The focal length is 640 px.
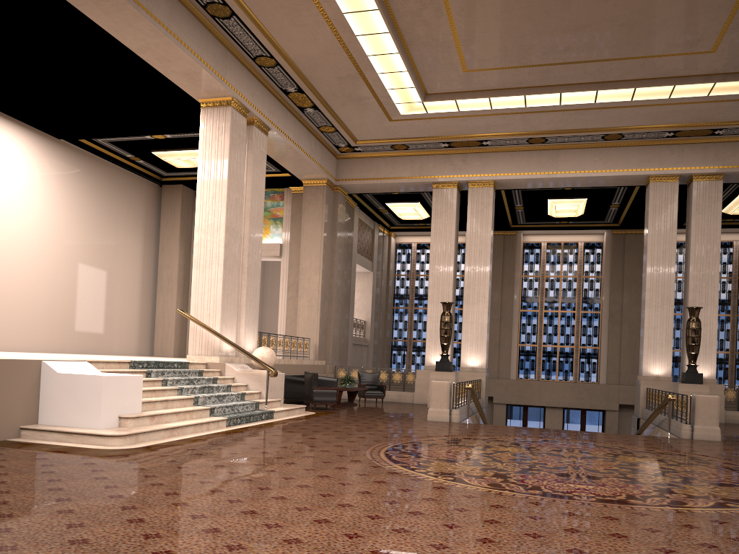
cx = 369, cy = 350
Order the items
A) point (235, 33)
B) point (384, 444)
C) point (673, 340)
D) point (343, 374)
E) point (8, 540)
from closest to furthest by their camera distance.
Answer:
1. point (8, 540)
2. point (384, 444)
3. point (235, 33)
4. point (343, 374)
5. point (673, 340)

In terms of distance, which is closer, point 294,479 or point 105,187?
point 294,479

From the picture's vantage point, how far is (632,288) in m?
23.0

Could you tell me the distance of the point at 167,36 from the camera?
10.5 m

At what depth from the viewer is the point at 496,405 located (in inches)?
944

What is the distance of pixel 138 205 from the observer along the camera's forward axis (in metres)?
19.1

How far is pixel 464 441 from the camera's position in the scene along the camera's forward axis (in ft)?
31.8

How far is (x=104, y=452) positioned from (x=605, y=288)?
66.7ft

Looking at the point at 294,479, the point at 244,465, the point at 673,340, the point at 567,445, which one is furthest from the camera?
the point at 673,340

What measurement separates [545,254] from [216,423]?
18028mm

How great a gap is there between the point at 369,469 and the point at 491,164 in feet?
43.3

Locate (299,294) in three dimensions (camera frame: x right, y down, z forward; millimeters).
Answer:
(-2034, -1615, 18569)

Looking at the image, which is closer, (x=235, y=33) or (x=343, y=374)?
(x=235, y=33)

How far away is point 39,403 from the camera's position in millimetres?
8076

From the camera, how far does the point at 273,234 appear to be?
19678 millimetres

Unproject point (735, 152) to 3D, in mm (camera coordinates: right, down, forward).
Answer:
(9256, -4991, 16068)

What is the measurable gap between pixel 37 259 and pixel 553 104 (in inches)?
506

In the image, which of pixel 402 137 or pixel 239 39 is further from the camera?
pixel 402 137

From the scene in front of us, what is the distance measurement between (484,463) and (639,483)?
171 centimetres

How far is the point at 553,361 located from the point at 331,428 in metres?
15.8

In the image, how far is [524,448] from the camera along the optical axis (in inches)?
360

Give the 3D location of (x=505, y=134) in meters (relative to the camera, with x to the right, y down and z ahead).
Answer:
(3.59, -5.68, 16.77)

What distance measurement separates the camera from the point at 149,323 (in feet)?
65.3
